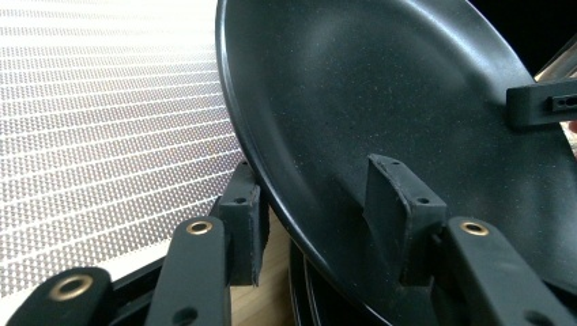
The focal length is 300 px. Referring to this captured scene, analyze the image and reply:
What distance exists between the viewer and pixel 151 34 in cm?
22.0

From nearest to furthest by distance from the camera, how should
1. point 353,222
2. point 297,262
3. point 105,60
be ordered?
point 353,222 → point 297,262 → point 105,60

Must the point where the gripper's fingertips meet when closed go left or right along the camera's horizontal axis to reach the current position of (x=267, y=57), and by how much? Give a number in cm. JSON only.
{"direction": "left", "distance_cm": 1.8}

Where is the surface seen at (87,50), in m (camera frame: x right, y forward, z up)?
(-0.129, 0.187, 0.072)

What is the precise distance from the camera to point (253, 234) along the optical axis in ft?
0.248

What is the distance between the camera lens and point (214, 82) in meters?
0.204

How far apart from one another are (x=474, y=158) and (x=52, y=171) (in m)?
0.214

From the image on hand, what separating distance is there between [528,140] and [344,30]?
13.1 centimetres

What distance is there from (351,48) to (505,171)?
0.112 metres

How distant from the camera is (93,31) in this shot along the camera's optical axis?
0.201 m

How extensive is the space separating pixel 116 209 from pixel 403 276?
0.383ft

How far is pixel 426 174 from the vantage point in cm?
14.5

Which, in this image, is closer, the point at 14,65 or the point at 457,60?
the point at 14,65

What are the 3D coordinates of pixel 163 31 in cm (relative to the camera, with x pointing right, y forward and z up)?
(-9.7, 22.6, 10.2)

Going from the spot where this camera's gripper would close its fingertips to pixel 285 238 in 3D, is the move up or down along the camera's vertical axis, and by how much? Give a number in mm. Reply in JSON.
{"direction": "down", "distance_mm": 26}

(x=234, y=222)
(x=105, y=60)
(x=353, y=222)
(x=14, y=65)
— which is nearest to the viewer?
(x=234, y=222)

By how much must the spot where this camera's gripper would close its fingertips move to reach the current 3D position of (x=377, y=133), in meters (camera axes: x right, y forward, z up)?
(0.033, 0.028, 0.022)

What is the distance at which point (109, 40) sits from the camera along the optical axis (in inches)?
7.91

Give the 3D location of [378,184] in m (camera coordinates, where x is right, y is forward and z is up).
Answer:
(0.027, 0.090, -0.006)

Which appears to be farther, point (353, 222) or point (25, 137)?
point (25, 137)

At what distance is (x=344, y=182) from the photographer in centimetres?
10.8

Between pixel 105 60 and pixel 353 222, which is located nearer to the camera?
pixel 353 222

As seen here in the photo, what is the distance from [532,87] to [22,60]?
0.956ft

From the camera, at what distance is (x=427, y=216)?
7.0cm

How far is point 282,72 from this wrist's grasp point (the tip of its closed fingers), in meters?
0.045

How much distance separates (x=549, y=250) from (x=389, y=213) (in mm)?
113

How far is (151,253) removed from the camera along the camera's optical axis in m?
0.120
